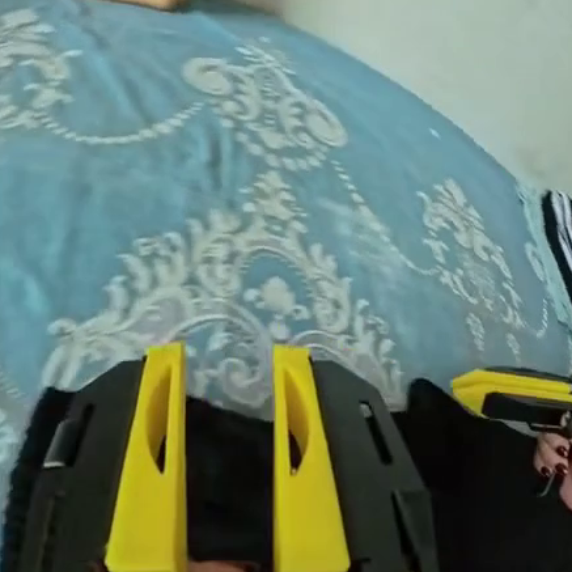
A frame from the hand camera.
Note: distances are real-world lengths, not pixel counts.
Distance (pixel (x=125, y=337), pixel (x=397, y=327)): 39.9 cm
Distance (pixel (x=317, y=76), pixel (x=365, y=196)): 37.0 cm
Distance (pixel (x=73, y=377), pixel (x=253, y=58)): 74.4 cm
deeper of pixel (x=73, y=377) and pixel (x=125, y=337): pixel (x=125, y=337)
pixel (x=397, y=327)-pixel (x=220, y=416) closer to camera: pixel (x=220, y=416)
farther from viewpoint pixel (x=317, y=76) vs pixel (x=365, y=196): pixel (x=317, y=76)
